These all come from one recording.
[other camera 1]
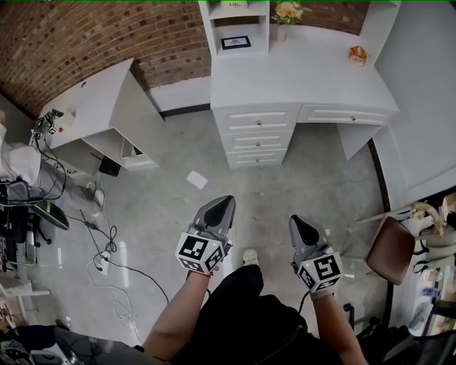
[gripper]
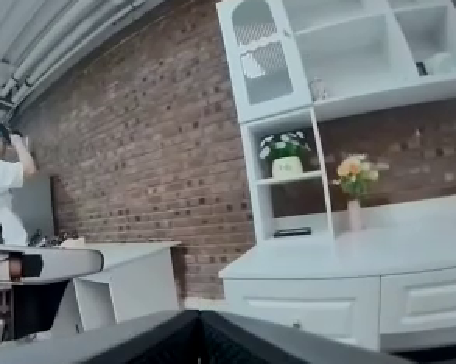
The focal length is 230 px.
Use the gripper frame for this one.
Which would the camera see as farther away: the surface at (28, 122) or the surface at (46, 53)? The surface at (28, 122).
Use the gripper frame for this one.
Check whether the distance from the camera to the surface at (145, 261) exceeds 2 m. No.
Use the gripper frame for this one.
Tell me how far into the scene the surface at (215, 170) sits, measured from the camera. 1.36 m.
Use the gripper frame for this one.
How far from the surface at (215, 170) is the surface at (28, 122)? 2.76 m.
